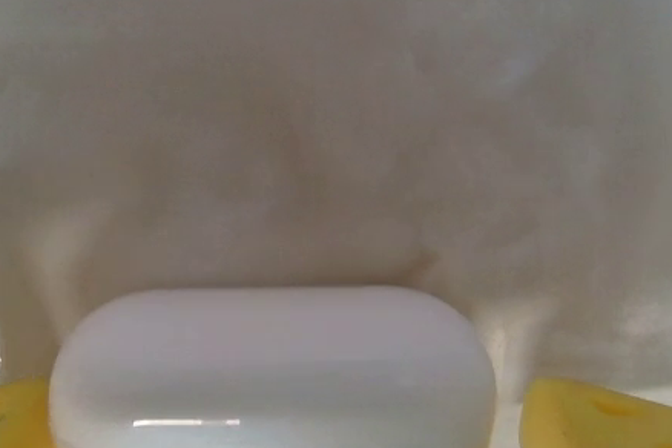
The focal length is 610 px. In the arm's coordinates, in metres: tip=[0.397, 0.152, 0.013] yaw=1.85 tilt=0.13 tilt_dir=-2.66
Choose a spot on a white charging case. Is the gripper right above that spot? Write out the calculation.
White charging case: pixel (275, 415)
Where the gripper would land: (294, 407)
Offset right in the picture ~ -0.003 m
Offset up in the picture ~ 0.012 m
Picture right, in the arm's axes = (cos(yaw), sin(yaw)) = (cos(1.85), sin(1.85)) = (-0.276, 0.961)
Picture up, in the arm's axes = (-sin(yaw), cos(yaw)) = (-0.961, -0.276)
Move = offset right * picture right + offset up * picture up = -0.003 * (-0.276, 0.961) + 0.012 * (-0.961, -0.276) = (-0.011, -0.006) m
Target = tip + move = (0.397, 0.152) + (-0.011, -0.006) = (0.386, 0.146) m
Length of the move = sqrt((-0.011)**2 + (-0.006)**2) = 0.013 m
Lined up (within 0.02 m)? 0.013 < 0.02, so yes
